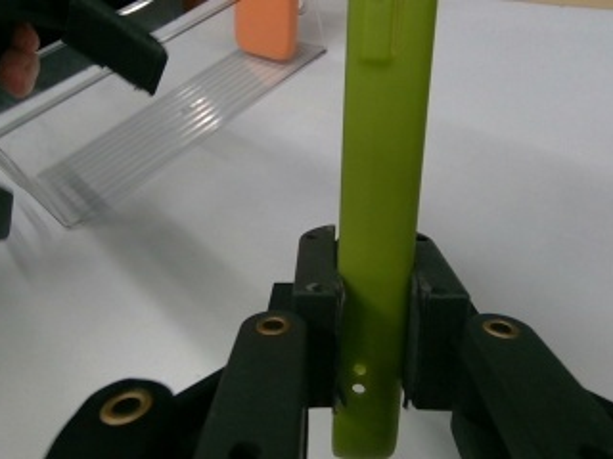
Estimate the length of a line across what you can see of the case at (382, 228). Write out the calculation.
Real span ≈ 1.4 cm
Endpoints: (340, 227), (415, 230)
Span in pixels = sqrt((415 - 340)^2 + (230 - 227)^2) = 75 px
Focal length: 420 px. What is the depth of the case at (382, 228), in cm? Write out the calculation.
Depth = focal length * real span / span in pixels = 420 * 1.4 / 75 = 7.8 cm
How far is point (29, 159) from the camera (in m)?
0.256
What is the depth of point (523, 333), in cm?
6.6
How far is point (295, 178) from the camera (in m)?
0.254
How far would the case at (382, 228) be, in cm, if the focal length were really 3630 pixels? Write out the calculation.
Depth = focal length * real span / span in pixels = 3630 * 1.4 / 75 = 67.8 cm
